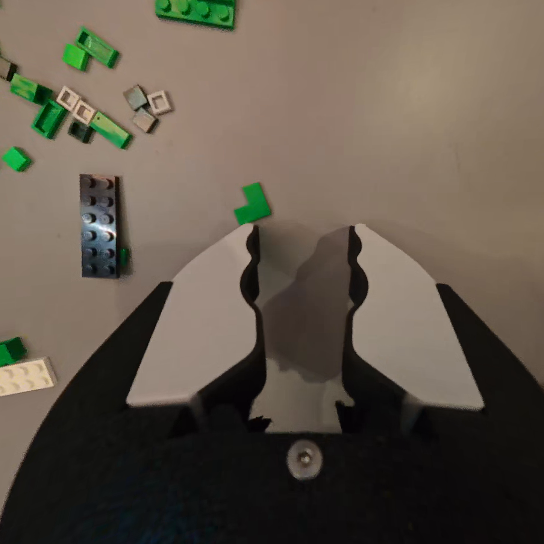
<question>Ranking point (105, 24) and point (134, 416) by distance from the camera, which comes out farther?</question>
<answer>point (105, 24)</answer>
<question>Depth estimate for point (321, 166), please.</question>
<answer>13.6 centimetres</answer>
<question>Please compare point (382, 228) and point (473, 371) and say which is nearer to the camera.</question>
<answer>point (473, 371)</answer>
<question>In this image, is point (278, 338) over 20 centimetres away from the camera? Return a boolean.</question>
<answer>false</answer>
